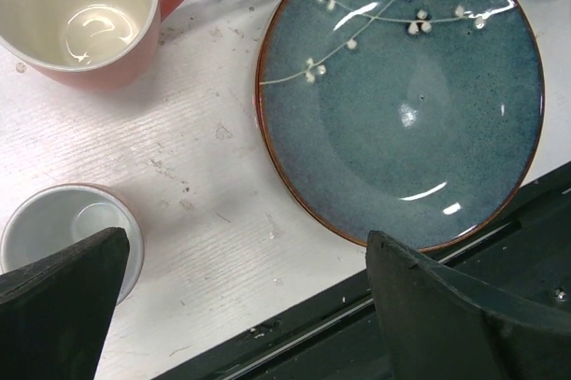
How far should the teal plate at (400, 85) move left/right, up/down and forward/back, in the camera's frame, to reach where the pink mug at (73, 13) is?
1: 22.8 centimetres right / 4.5 centimetres up / 1.7 centimetres back
2: 22.8 centimetres left / 4.5 centimetres up / 1.7 centimetres back
3: 22.8 centimetres left / 4.5 centimetres down / 1.7 centimetres back
4: 22.8 centimetres right / 4.5 centimetres down / 1.7 centimetres back
2: 22.8 centimetres left / 4.5 centimetres up / 1.7 centimetres back
In this photo, is the gripper on the left or the right side of the small white bowl at (70, 211)?
1: right
2: left
1: right
With respect to the image's vertical axis, is the teal plate at (400, 85) displaced down or up from the small white bowl at (70, 211)?
1: down
2: up
2: up
